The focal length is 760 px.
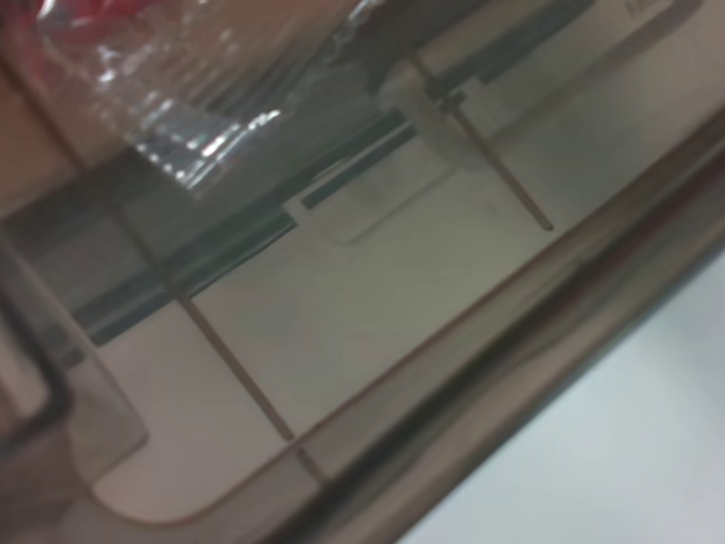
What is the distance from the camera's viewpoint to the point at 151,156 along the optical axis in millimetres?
85

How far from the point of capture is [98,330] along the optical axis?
126mm

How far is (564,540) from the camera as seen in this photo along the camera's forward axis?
13.8 cm

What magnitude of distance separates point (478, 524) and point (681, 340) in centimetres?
5.3

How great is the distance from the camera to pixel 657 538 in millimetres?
140

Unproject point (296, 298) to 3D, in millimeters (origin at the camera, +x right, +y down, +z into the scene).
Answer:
(-12, 5, 133)

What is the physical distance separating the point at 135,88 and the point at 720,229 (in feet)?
0.203

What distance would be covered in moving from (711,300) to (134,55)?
117 millimetres

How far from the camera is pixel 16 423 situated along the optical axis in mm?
51

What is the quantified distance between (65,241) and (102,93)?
0.051 metres

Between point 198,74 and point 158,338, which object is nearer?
point 198,74

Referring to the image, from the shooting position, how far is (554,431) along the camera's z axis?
0.464ft

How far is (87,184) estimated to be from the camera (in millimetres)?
130

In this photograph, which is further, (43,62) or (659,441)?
(659,441)

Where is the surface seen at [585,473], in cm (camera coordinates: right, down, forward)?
(4.1, 3.7, 14.1)

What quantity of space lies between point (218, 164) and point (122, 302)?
0.049 meters

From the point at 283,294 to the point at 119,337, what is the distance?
0.028m

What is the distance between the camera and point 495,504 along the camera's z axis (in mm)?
137

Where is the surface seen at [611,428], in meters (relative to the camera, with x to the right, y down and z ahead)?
(0.047, 0.029, 0.143)

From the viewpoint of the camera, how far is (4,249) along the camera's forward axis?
0.415ft

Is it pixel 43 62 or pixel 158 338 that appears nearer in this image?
pixel 43 62
